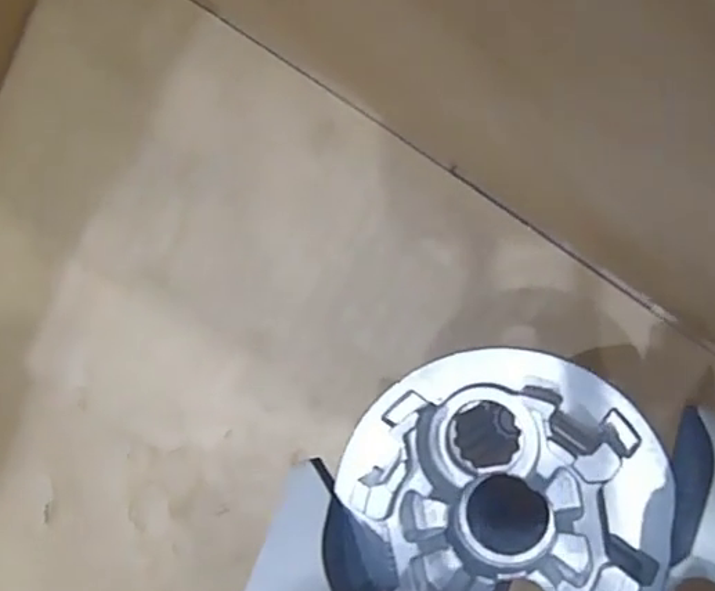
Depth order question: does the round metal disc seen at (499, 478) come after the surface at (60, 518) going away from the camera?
No.
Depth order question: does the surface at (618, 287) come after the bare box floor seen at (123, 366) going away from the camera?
No.
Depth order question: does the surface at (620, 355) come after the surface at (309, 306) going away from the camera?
No.
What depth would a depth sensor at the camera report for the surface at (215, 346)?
Approx. 0.193 m.
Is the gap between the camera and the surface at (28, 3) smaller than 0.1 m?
No.
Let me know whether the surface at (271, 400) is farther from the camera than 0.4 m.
No.
